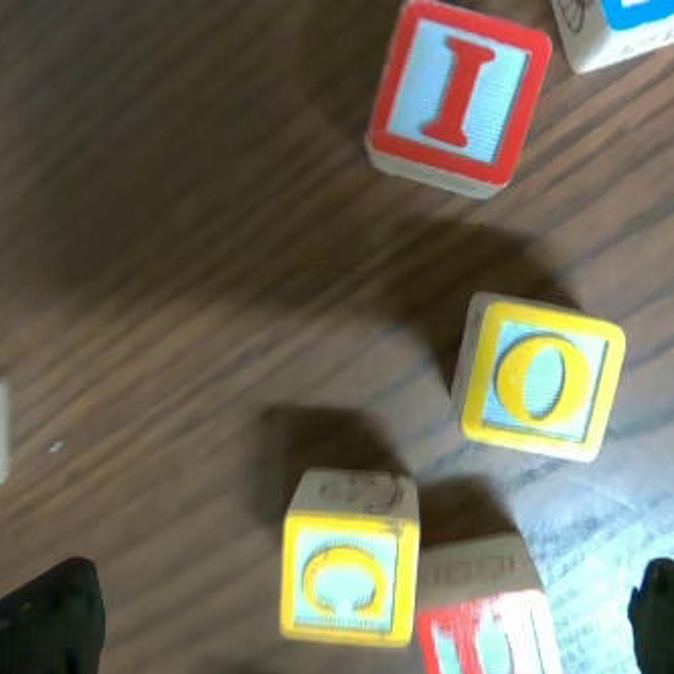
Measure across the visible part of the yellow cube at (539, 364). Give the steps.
True size ~ 3.0 cm
Edges: (521, 448), (553, 306)
Apparent size = sqrt((553 - 521)**2 + (448 - 306)**2) = 146 px
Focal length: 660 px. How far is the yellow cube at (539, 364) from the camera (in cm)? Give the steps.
Depth = focal length * true size / apparent size = 660 * 3.0 / 146 = 13.6 cm
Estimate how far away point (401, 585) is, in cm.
14.3
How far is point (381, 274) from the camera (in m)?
0.163
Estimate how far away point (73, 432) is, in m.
0.174
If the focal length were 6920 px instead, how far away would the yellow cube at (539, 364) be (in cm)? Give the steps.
Depth = focal length * true size / apparent size = 6920 * 3.0 / 146 = 142.2 cm
